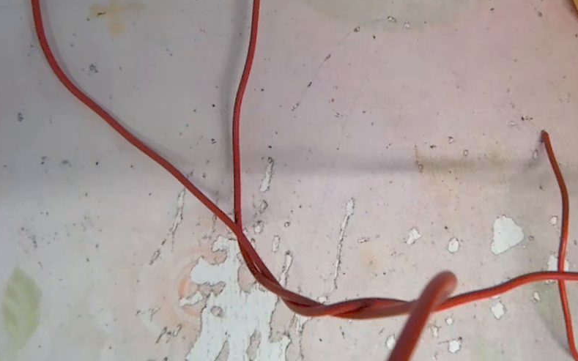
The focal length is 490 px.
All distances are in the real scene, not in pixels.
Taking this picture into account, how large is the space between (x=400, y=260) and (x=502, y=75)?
115 millimetres

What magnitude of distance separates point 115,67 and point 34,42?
0.124ft

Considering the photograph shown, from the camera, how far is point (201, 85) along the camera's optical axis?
249 millimetres

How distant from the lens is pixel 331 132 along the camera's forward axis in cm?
25.6

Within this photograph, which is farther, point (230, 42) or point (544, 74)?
point (544, 74)

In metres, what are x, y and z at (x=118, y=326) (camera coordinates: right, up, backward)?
(-0.076, -0.061, -0.239)

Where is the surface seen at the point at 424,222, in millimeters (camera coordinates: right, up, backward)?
(73, -21, -261)

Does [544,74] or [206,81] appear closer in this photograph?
[206,81]

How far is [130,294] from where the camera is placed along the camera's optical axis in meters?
0.241

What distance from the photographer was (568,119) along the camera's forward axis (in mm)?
275

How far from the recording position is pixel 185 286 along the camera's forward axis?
0.800ft

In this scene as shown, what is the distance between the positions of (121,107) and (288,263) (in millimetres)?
108

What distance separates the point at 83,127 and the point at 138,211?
0.045 metres

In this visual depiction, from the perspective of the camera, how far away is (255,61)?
0.830 ft

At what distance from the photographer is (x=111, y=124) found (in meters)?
0.242

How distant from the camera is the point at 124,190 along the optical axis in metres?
0.242

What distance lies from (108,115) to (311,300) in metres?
0.129

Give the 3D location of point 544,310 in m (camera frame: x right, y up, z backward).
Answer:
(0.142, -0.067, -0.267)

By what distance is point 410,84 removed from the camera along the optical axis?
0.263 metres

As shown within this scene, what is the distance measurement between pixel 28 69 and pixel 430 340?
23.4 centimetres
